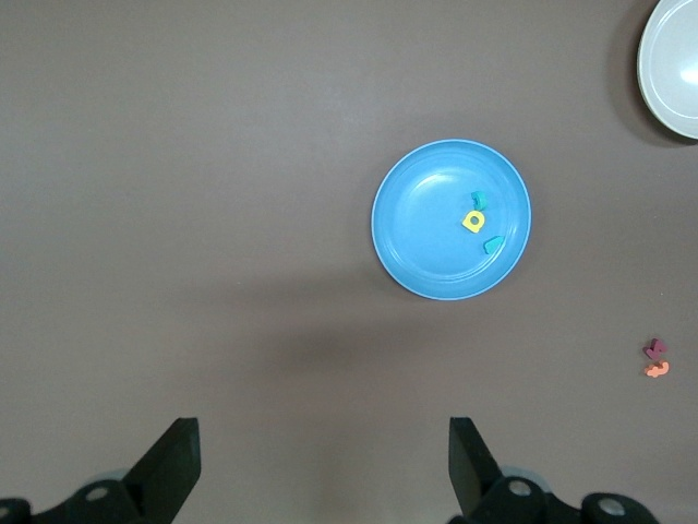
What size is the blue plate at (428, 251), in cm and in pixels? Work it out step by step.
True size ≈ 19.6 cm
Edges: (393, 277), (508, 162)
Apparent size = √((508 − 393)² + (277 − 162)²) = 163 px
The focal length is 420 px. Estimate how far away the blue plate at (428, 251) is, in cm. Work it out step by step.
Depth = focal length × true size ÷ apparent size = 420 × 19.6 ÷ 163 = 50.5 cm
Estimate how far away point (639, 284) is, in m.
0.563
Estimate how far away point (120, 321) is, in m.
0.552
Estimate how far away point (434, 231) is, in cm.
53.7
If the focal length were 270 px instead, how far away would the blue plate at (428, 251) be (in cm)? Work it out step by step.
Depth = focal length × true size ÷ apparent size = 270 × 19.6 ÷ 163 = 32.5 cm
